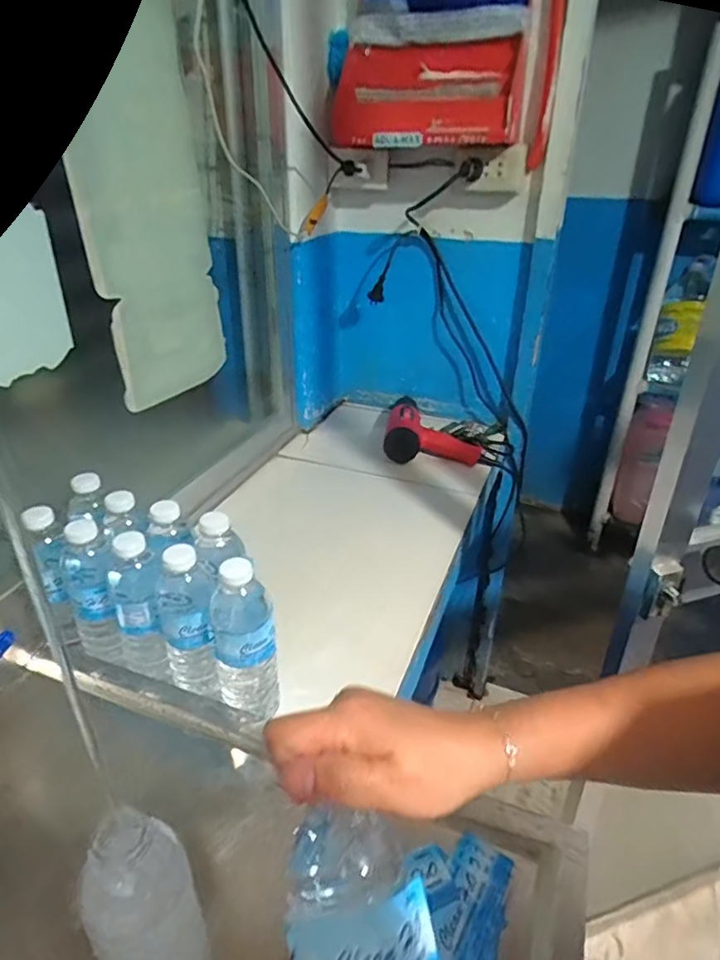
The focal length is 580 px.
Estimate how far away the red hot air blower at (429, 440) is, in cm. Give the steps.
Opposite edges: (393, 405), (478, 464)
Actual size ≈ 20.5 cm
Size in pixels = sqrt((478 - 393)^2 + (464 - 405)^2) = 103 px
Depth = focal length * actual size / size in pixels = 580 * 20.5 / 103 = 115.4 cm
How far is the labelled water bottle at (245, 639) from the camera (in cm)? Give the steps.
Opposite edges: (237, 557), (257, 721)
Actual size ≈ 16.6 cm
Size in pixels = sqrt((257 - 237)^2 + (721 - 557)^2) = 165 px
Depth = focal length * actual size / size in pixels = 580 * 16.6 / 165 = 58.4 cm
